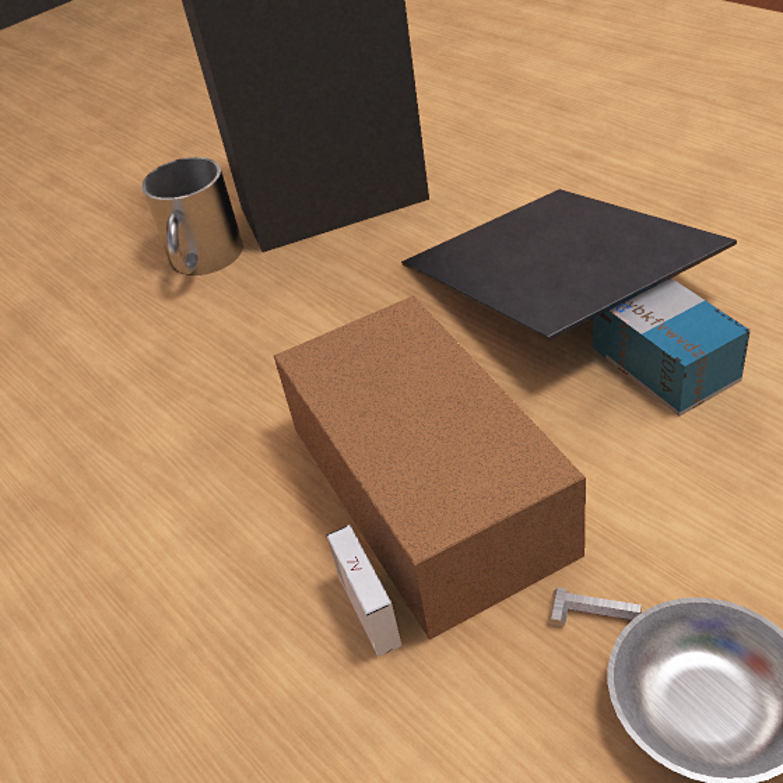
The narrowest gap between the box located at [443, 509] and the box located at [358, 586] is 1.2 cm.
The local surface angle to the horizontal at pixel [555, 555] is 90°.
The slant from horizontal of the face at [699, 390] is 90°.
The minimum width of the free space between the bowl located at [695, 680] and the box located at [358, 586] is 11.3 cm.
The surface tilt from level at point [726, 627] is 52°.
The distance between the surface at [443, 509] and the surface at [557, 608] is 8.8 cm.
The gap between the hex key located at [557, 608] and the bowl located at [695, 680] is 1.4 cm.
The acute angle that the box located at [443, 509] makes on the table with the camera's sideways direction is 63°.
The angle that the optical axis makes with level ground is 43°.
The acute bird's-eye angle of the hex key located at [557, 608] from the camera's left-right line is 16°.
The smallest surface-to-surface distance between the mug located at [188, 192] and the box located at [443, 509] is 19.6 cm.
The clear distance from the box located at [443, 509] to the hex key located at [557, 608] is 1.2 cm.
